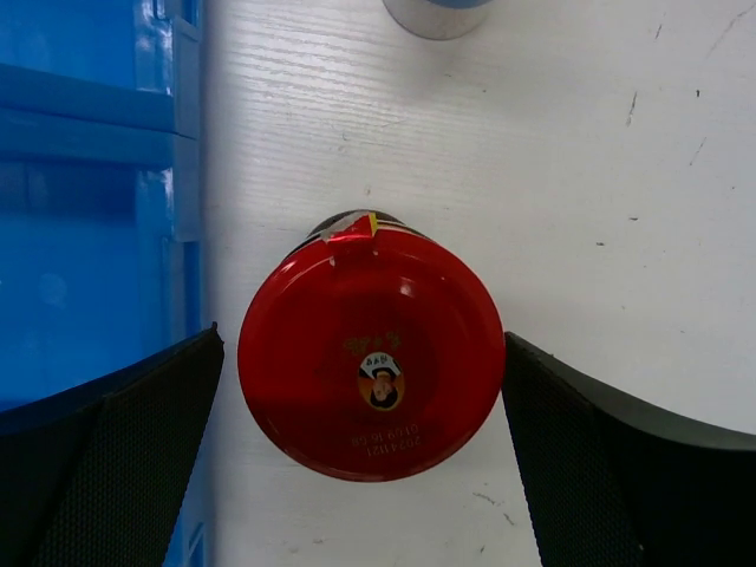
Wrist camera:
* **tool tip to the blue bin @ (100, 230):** 16 centimetres
